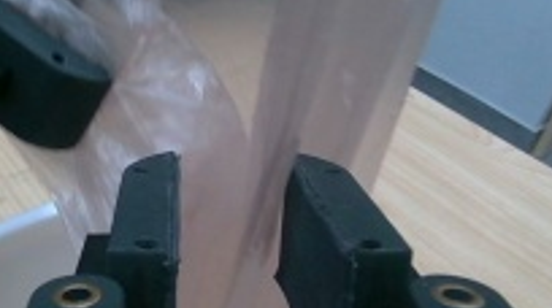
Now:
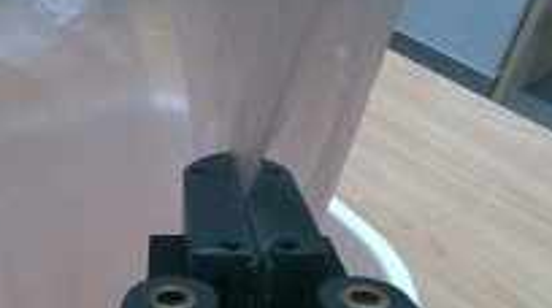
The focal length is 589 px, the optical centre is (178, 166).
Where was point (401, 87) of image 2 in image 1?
[457, 147]
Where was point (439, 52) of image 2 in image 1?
[481, 102]
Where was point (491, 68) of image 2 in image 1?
[534, 122]
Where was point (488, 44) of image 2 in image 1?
[532, 98]
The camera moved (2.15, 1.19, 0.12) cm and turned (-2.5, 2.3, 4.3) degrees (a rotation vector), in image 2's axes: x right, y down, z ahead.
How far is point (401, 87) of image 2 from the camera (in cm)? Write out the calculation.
Same point in image 1: (457, 147)
Lens distortion: small
Without the rotation = (457, 147) rotated by (2.5, -2.3, -4.3) degrees = (426, 102)
Parallax in x = 426 - 401 = 25 px
Pixels from centre = 426 - 178 = 248 px
Depth = (focal length * move right - pixels from centre * move ahead) / parallax = (589 * 2.15 - 248 * 0.12) / 25 = (1266.35 - 29.76) / 25 = 1236.59 / 25 = 49.5 cm
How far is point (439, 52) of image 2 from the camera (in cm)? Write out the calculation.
Same point in image 1: (481, 102)
Lens distortion: small
Without the rotation = (481, 102) rotated by (2.5, -2.3, -4.3) degrees = (447, 56)
Parallax in x = 447 - 439 = 8 px, too small to triangulate
Depth by eye: about 159.2 cm
